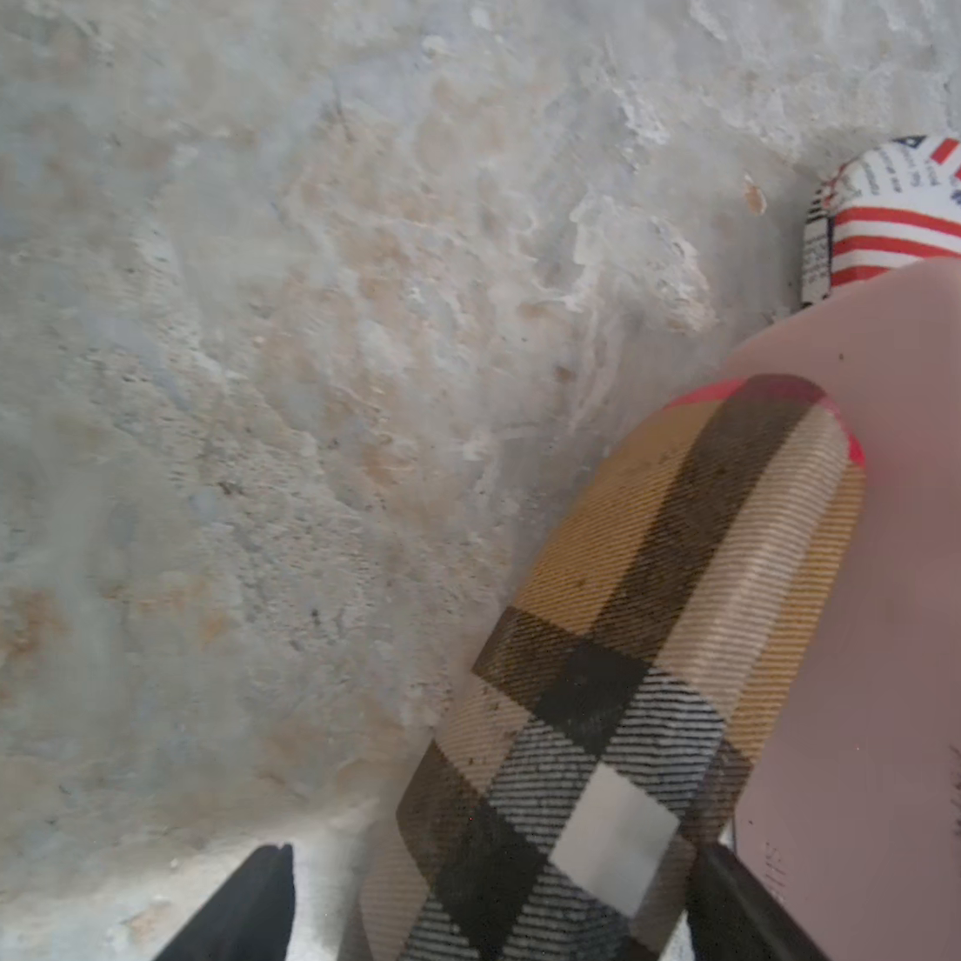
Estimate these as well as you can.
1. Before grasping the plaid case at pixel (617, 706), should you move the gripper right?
yes
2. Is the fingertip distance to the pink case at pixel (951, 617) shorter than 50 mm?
no
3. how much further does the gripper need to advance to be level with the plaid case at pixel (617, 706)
0.008 m
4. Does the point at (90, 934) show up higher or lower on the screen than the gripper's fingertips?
lower
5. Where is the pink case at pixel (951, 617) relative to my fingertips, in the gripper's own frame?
right 0.087 m / up 0.026 m / forward 0.028 m
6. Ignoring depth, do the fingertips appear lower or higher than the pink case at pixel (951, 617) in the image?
lower
